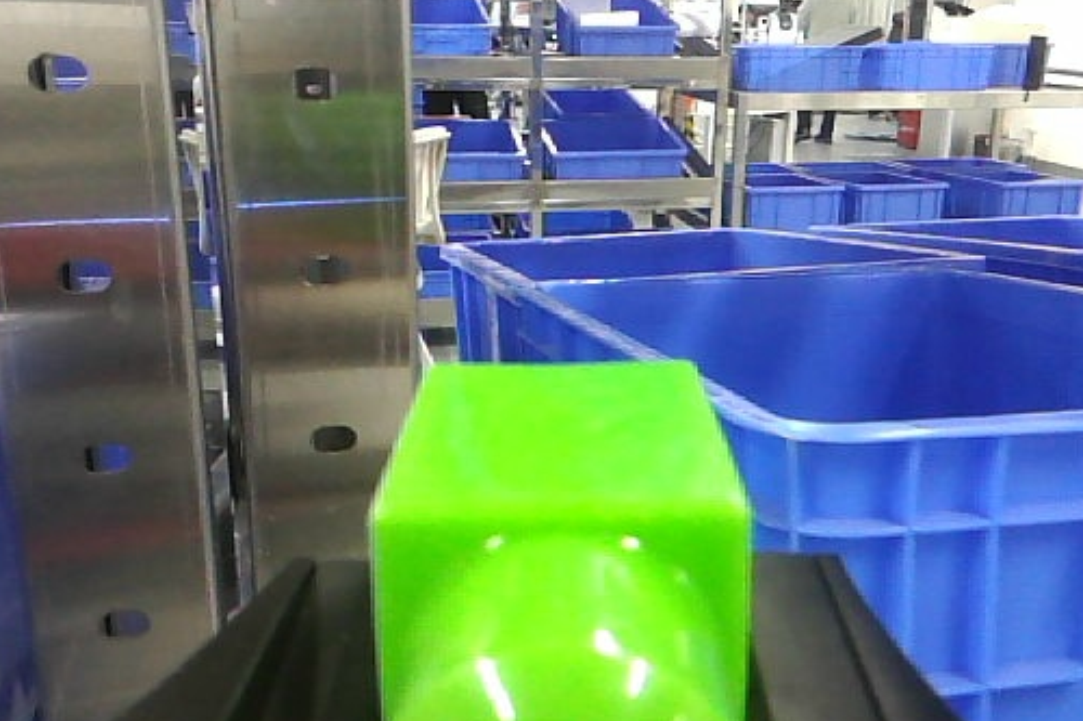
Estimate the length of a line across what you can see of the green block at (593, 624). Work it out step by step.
Physical size: about 3.1 cm
Opposite edges: (375, 624), (750, 624)
Apparent size = 750 - 375 = 375 px
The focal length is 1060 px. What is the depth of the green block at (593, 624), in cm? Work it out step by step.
Depth = focal length * physical size / apparent size = 1060 * 3.1 / 375 = 8.8 cm
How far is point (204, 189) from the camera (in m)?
0.279
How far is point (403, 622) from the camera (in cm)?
8.7
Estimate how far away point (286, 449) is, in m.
0.278
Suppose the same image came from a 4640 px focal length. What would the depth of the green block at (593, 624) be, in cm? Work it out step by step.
Depth = focal length * physical size / apparent size = 4640 * 3.1 / 375 = 38.4 cm
